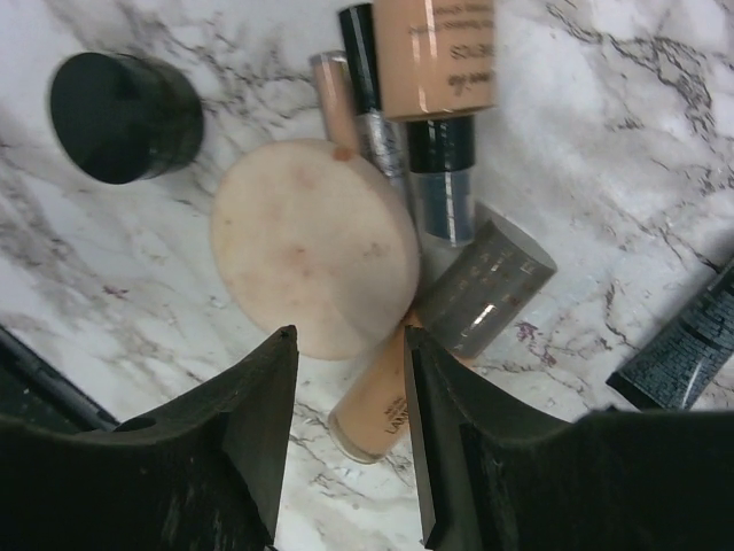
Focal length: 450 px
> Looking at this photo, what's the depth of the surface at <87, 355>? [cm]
about 24.9 centimeters
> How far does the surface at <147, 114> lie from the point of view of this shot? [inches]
about 6.1 inches
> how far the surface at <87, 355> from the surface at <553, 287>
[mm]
about 245 millimeters
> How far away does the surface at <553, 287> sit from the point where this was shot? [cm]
about 17.9 centimeters
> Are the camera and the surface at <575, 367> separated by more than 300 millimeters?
no
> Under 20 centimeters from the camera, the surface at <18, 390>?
no
